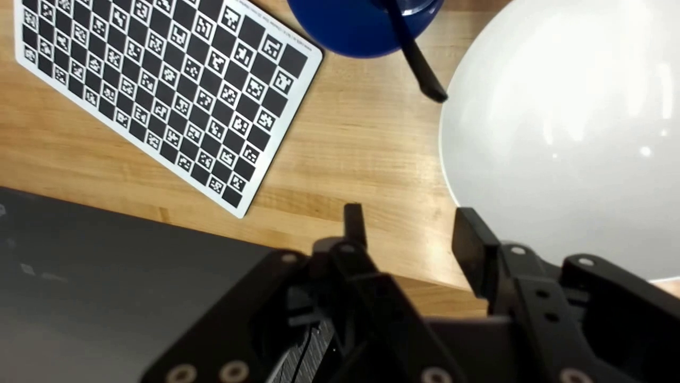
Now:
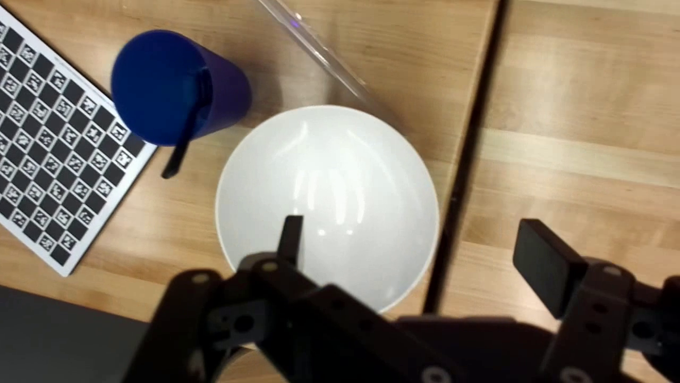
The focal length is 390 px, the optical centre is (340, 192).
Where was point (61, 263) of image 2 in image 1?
[234, 204]
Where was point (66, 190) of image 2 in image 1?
[224, 127]
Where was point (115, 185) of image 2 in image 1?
[277, 115]
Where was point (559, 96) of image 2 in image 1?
out of view
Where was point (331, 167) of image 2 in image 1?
[600, 51]
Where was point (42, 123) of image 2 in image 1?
[184, 51]
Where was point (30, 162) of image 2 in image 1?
[181, 99]
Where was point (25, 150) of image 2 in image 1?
[174, 86]
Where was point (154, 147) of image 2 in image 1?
[319, 59]
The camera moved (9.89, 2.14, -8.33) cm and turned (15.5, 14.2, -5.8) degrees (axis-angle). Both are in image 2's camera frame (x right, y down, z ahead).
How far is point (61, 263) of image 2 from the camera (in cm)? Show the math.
Match in image 1: (234, 204)
Lens distortion: small
Corrected for the turn = (234, 204) rotated by (-15.5, -14.2, 5.8) degrees = (105, 303)
Shift in x = 105 − 61 = 44 px
Pixels from centre = 105 − 340 = -235 px
Depth = (focal length × move right − pixels from centre × move ahead) ÷ shift = (390 × 9.89 − (-235) × (-8.33)) ÷ 44 = (3857.1 − 1957.55) ÷ 44 = 1899.55 ÷ 44 = 43.2 cm
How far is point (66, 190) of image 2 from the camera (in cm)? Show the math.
Match in image 1: (224, 127)
Lens distortion: small
Corrected for the turn = (224, 127) rotated by (-15.5, -14.2, 5.8) degrees = (113, 215)
Shift in x = 113 − 66 = 47 px
Pixels from centre = 113 − 340 = -227 px
Depth = (focal length × move right − pixels from centre × move ahead) ÷ shift = (390 × 9.89 − (-227) × (-8.33)) ÷ 47 = (3857.1 − 1890.91) ÷ 47 = 1966.19 ÷ 47 = 41.8 cm
